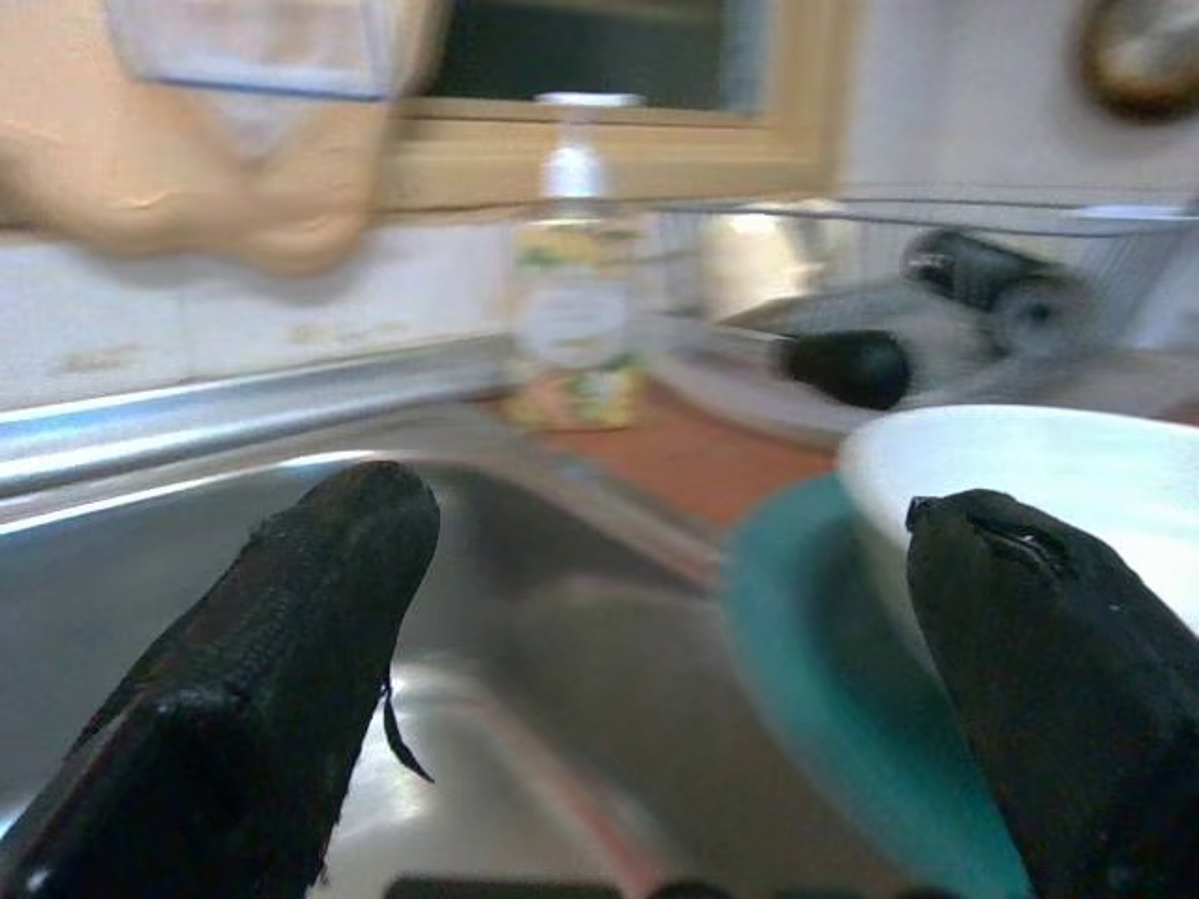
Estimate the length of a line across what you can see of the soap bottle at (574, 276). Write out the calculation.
True size ≈ 18.1 cm
Edges: (574, 94), (574, 427)
Apparent size = 427 − 94 = 333 px
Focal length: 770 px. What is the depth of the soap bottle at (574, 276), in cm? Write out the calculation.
Depth = focal length × true size / apparent size = 770 × 18.1 / 333 = 41.9 cm
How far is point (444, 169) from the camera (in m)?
0.499
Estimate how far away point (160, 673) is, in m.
0.060
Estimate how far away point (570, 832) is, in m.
0.353
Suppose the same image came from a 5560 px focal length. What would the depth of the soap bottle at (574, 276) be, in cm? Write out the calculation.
Depth = focal length × true size / apparent size = 5560 × 18.1 / 333 = 302.2 cm
